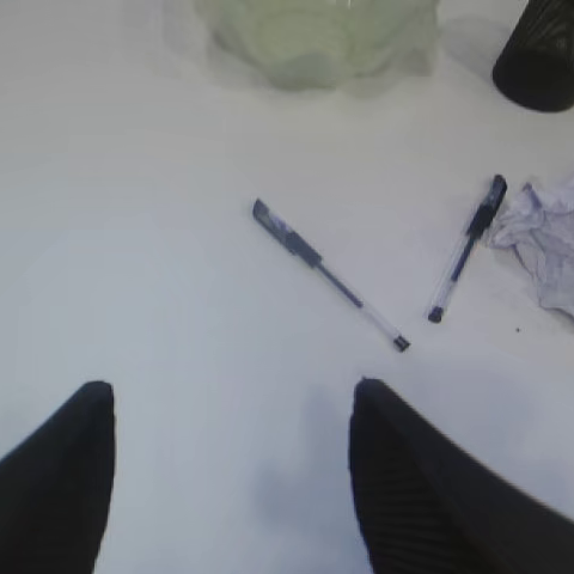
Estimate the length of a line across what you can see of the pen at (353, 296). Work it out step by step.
Actual size ≈ 14.7 cm
Endpoints: (254, 207), (407, 346)
Size in pixels = √((407 - 254)² + (346 - 207)²) = 207 px
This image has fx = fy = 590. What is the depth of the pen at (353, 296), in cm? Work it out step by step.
Depth = focal length × actual size / size in pixels = 590 × 14.7 / 207 = 41.9 cm
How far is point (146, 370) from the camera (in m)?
0.373
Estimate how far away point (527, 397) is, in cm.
37.5
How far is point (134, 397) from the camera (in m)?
0.363
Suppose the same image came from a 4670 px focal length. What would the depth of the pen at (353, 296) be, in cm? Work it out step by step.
Depth = focal length × actual size / size in pixels = 4670 × 14.7 / 207 = 331.6 cm
